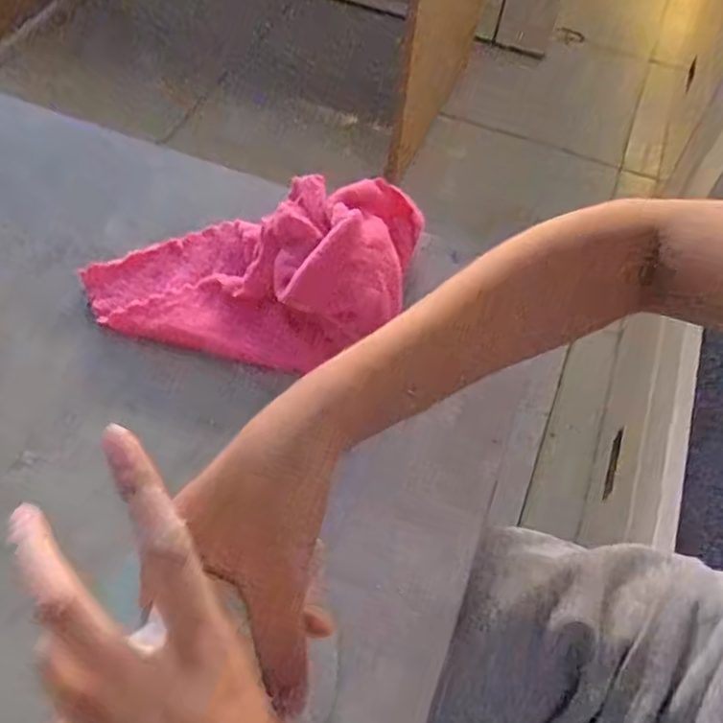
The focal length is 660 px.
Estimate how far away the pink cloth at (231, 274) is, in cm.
43.6
